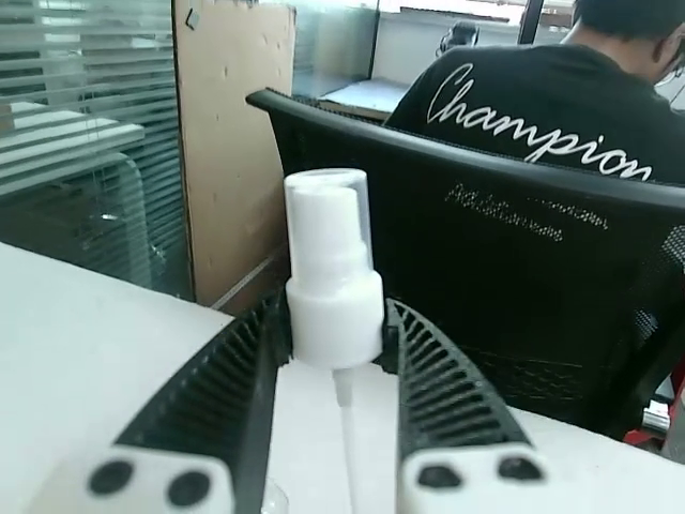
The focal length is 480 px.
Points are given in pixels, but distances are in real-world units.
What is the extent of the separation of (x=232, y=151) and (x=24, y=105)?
0.435 metres

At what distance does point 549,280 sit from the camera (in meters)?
0.477

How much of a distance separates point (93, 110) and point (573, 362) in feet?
2.890

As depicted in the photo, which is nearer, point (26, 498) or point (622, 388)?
point (26, 498)

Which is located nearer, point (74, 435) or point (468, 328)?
point (74, 435)

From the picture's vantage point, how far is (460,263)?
497 mm

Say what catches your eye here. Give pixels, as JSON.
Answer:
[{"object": "black chair", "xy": [514, 246]}]

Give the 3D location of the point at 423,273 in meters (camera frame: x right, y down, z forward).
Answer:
(0.075, 0.017, 0.522)

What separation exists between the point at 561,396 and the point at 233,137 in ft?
2.854

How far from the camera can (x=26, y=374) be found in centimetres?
40.4

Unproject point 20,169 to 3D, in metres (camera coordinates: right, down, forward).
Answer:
(-0.542, -0.143, 0.785)

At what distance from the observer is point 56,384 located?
39.7 centimetres

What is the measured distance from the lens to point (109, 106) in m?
0.906

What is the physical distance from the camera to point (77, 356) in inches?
17.05

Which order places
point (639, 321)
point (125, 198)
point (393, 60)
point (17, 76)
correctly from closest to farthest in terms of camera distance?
point (639, 321), point (17, 76), point (125, 198), point (393, 60)

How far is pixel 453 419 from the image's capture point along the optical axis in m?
0.091

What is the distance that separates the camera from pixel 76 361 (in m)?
0.427

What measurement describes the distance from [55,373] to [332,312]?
1.259ft
